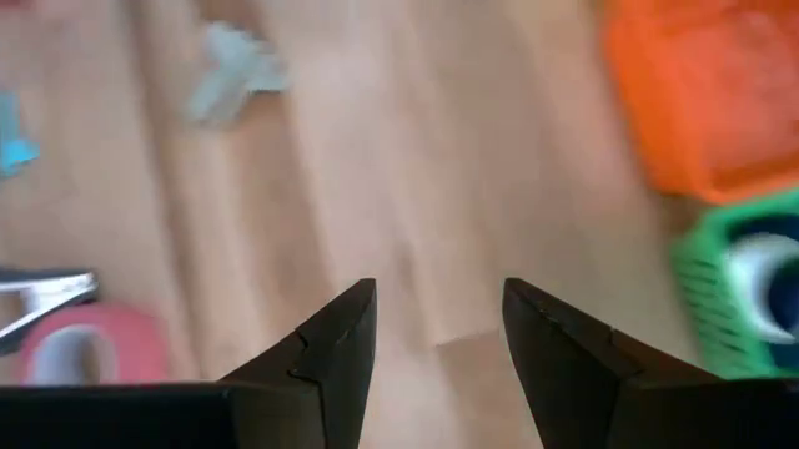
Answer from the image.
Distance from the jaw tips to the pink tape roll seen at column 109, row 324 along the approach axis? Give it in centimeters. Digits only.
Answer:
7.6
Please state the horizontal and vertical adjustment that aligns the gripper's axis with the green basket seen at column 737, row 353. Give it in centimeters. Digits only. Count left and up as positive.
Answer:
[-12.7, -5.4]
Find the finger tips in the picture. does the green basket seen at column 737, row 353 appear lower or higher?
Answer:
lower
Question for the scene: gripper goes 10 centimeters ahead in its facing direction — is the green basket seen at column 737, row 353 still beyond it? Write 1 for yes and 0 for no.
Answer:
0
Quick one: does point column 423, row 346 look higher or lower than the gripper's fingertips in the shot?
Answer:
lower
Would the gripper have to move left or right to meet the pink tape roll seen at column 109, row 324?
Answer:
left
